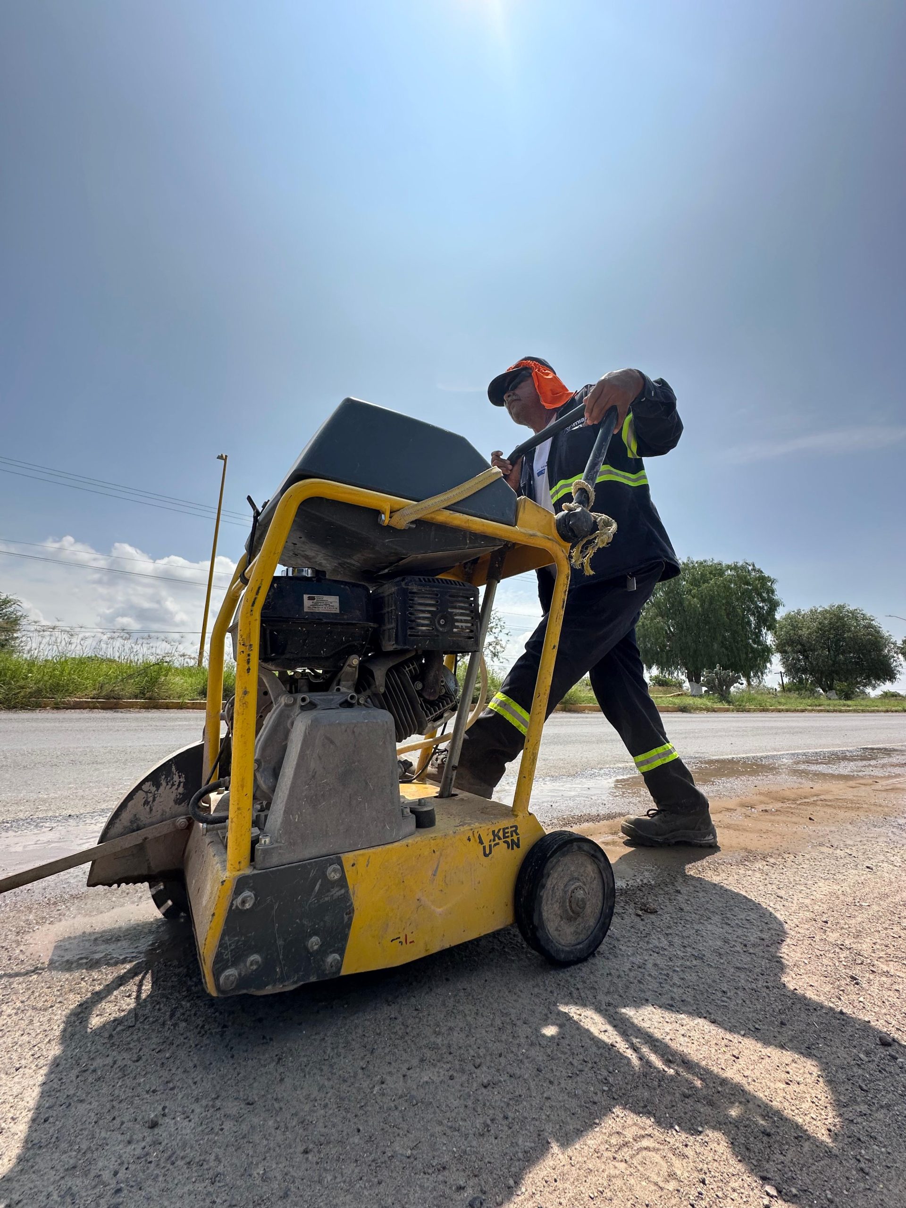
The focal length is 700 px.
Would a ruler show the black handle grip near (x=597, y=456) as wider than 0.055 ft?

Yes.

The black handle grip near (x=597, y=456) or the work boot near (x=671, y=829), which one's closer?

The black handle grip is closer.

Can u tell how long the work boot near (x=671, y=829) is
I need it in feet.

0.9 ft.

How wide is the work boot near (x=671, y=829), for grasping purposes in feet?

0.3 ft

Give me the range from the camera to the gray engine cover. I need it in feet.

Depth: 3.7 ft.

